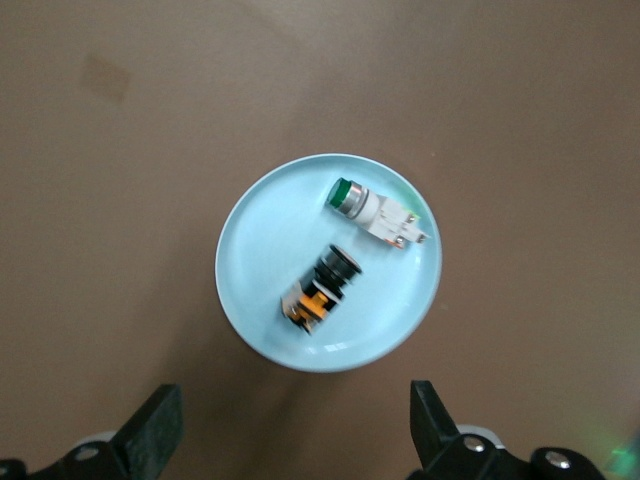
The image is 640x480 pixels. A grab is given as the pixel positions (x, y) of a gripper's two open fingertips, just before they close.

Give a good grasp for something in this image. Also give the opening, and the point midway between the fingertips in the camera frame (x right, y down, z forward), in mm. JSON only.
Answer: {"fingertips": [[307, 239], [353, 299]], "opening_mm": 68, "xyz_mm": [7, 22, 324]}

